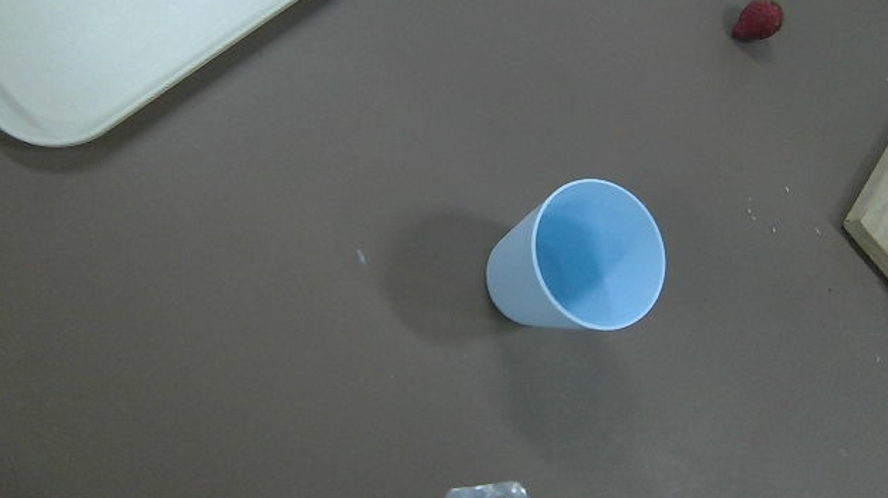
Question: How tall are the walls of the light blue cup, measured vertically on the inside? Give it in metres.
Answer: Around 0.080 m.

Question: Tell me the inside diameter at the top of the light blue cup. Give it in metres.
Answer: Around 0.073 m.

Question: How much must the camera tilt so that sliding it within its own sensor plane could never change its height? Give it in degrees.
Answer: Around 22 deg.

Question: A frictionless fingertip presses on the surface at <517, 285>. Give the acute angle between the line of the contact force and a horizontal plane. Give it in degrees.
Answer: Around 8 deg.

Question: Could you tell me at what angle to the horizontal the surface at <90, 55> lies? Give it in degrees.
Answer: Around 0 deg.

